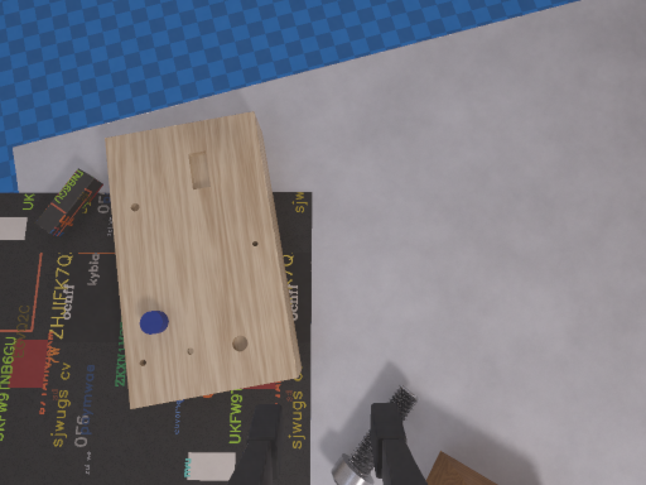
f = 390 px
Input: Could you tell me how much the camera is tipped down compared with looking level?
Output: 80°
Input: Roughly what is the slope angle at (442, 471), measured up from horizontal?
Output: 90°
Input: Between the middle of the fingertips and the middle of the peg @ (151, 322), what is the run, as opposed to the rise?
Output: 5 inches
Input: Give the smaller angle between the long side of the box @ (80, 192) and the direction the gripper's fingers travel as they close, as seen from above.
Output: 56°
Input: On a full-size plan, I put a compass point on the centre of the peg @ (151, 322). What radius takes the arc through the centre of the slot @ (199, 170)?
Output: 5 inches
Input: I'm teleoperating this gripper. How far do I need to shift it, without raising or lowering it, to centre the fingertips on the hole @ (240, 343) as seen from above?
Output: 3 inches
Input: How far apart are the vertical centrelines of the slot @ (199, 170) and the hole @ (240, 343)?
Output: 6 inches
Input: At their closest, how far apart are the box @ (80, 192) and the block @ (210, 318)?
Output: 1 inch
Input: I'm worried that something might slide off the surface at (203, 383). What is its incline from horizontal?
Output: 0°
